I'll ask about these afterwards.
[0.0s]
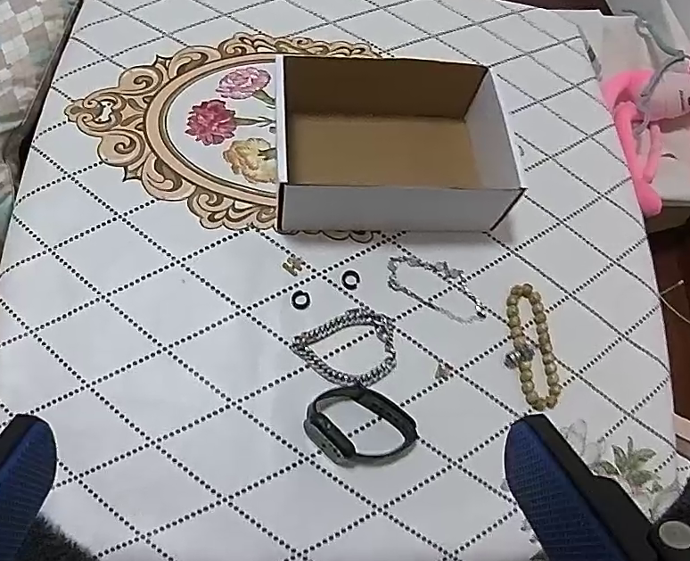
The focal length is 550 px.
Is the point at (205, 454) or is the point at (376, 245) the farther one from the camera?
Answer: The point at (376, 245) is farther.
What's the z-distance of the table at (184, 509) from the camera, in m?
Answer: Maybe 0.334 meters.
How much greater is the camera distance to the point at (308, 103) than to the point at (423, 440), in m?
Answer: By about 0.068 meters.
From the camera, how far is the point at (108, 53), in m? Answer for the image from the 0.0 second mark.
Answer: Approximately 0.456 meters.
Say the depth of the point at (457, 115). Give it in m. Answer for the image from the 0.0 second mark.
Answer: About 0.477 meters from the camera.
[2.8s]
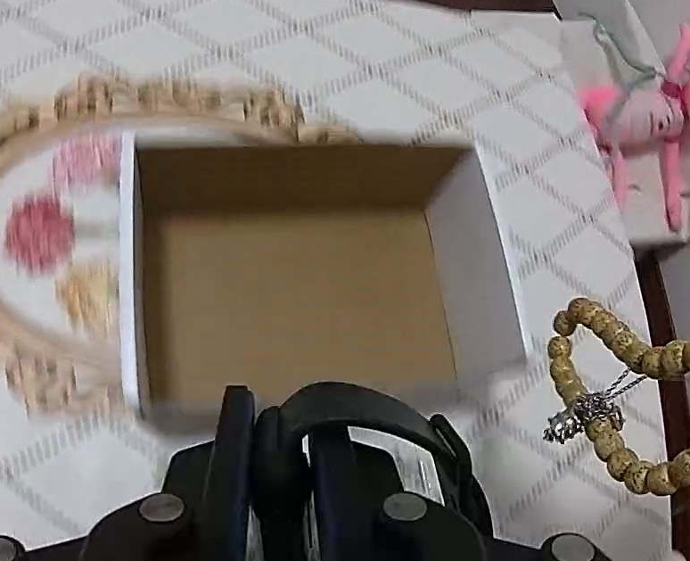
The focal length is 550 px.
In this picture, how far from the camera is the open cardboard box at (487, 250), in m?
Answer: Around 0.274 meters.
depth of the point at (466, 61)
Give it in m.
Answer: About 0.399 meters from the camera.
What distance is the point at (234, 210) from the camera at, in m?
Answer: That's 0.296 meters.
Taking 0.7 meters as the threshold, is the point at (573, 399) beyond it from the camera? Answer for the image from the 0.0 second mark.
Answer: Nope.
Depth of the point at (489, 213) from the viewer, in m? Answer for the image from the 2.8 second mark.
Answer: I'd say 0.269 meters.
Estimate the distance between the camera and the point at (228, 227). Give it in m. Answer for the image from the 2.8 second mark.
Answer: That's 0.295 meters.
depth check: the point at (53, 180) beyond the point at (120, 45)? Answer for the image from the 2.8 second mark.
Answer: Nope.
